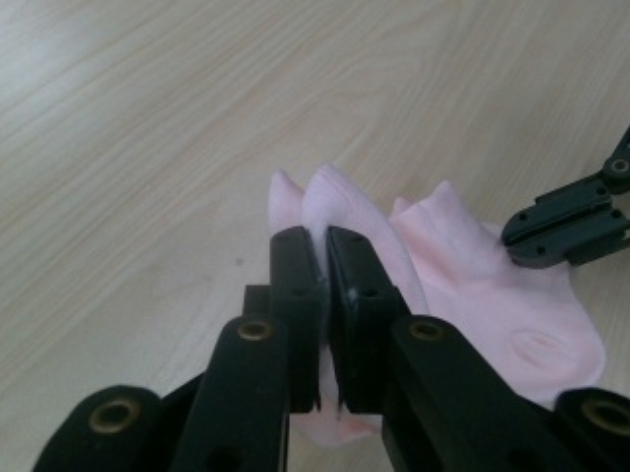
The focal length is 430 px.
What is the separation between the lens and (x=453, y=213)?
0.599ft

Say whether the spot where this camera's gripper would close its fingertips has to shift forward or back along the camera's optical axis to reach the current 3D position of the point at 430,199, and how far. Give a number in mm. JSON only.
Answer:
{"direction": "forward", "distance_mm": 70}

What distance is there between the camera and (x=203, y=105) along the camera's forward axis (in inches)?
8.36

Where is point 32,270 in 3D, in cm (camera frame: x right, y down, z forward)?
(-11.6, 1.4, 16.4)

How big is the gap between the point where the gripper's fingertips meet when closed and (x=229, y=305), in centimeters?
7.0

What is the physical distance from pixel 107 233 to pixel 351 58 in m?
0.162

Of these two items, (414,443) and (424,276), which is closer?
(414,443)

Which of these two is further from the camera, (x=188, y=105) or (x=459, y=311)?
(x=188, y=105)

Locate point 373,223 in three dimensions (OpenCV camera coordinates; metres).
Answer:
(0.014, -0.003, 0.111)

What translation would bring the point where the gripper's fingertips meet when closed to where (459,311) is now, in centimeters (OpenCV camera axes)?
(6.0, 2.4, 6.8)

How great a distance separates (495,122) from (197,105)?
0.158 m

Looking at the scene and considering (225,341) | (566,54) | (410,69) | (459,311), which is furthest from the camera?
(566,54)

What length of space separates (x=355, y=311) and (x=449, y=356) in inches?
0.64

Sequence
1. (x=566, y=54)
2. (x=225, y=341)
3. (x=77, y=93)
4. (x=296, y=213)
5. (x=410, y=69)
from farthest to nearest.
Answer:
(x=566, y=54) → (x=410, y=69) → (x=77, y=93) → (x=296, y=213) → (x=225, y=341)

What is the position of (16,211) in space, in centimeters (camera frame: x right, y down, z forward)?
(-12.9, -1.1, 17.3)

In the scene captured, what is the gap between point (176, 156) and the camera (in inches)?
7.76

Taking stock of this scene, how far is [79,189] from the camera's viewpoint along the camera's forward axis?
0.182 m

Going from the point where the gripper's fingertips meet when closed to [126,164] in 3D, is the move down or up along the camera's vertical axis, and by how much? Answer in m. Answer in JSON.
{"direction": "up", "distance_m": 0.041}

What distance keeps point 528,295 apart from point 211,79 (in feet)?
0.600

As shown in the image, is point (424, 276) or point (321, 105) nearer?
point (424, 276)

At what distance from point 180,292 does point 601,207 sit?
163mm

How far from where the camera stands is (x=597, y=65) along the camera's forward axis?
275 millimetres

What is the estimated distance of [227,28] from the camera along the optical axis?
0.238 metres

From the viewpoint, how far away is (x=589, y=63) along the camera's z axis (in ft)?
0.899

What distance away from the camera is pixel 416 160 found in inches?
8.60

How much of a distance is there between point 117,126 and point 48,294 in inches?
3.38

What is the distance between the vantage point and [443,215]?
0.181 m
